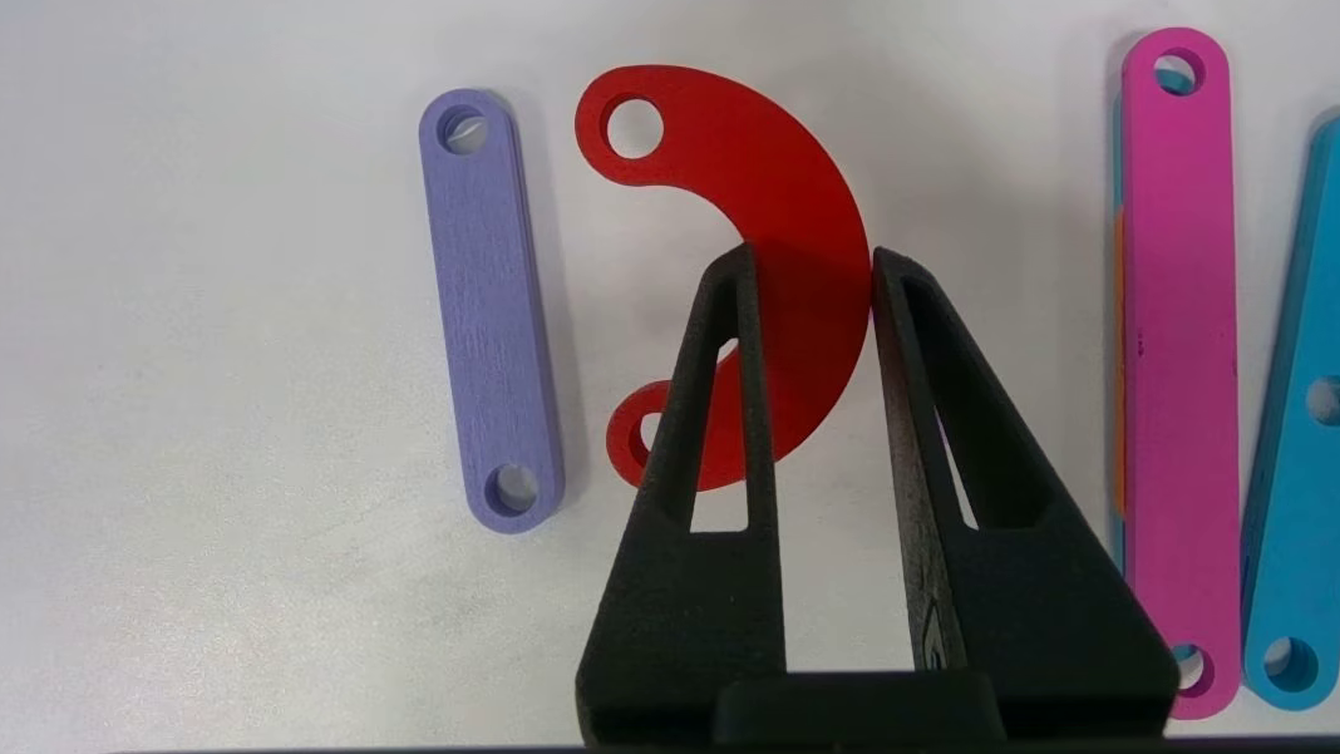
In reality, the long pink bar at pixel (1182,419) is 21 mm wide.
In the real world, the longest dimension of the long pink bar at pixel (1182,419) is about 131 mm.
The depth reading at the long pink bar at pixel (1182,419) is 153 mm.
